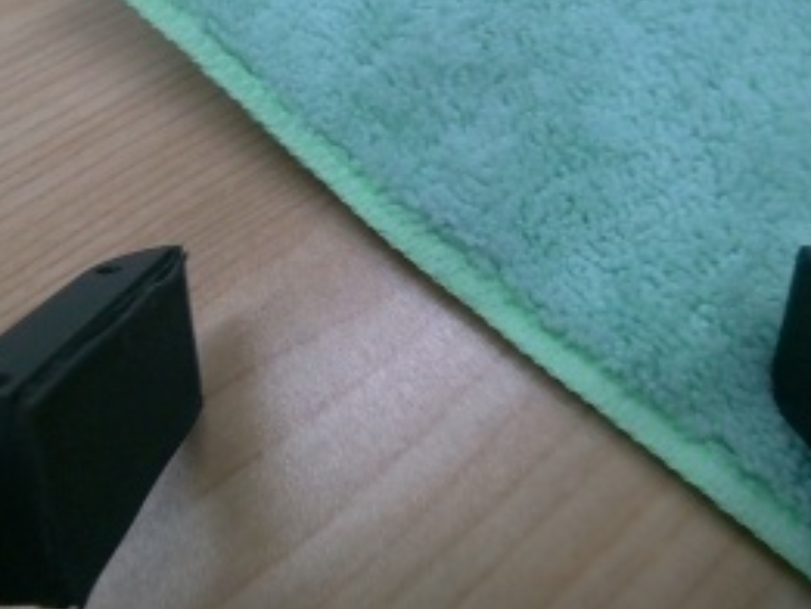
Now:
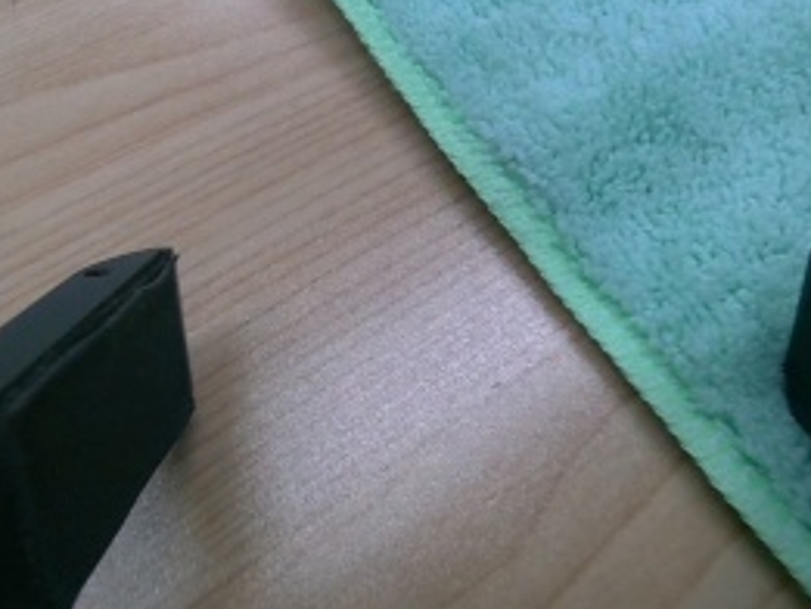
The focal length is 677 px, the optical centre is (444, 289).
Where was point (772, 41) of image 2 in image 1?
out of view
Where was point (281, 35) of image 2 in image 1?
out of view
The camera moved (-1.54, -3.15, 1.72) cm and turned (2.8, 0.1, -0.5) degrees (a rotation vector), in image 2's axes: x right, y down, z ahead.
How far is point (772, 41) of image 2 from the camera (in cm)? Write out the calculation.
Match in image 1: out of view, so can't triangulate
Depth by eye ≈ 11.5 cm
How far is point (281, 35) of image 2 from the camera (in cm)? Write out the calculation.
Match in image 1: out of view, so can't triangulate
Depth by eye ≈ 13.0 cm
